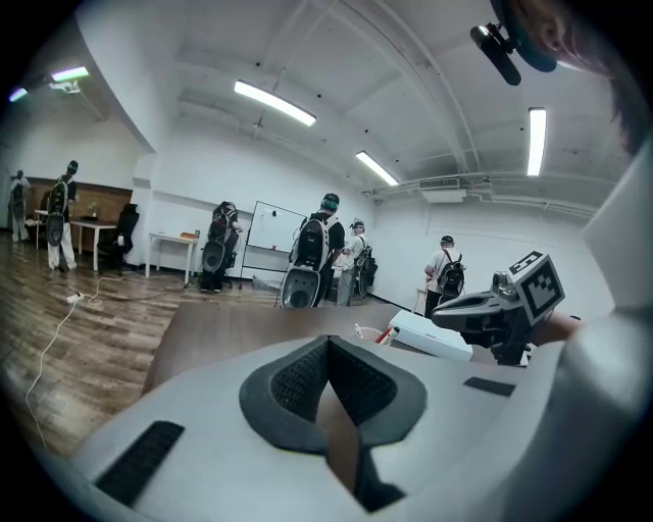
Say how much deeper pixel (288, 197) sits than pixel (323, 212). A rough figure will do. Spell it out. one hundred seventy-four centimetres
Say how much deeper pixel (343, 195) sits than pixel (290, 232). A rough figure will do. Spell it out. seventy-three centimetres
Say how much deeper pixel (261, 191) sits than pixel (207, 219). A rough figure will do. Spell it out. forty-one centimetres
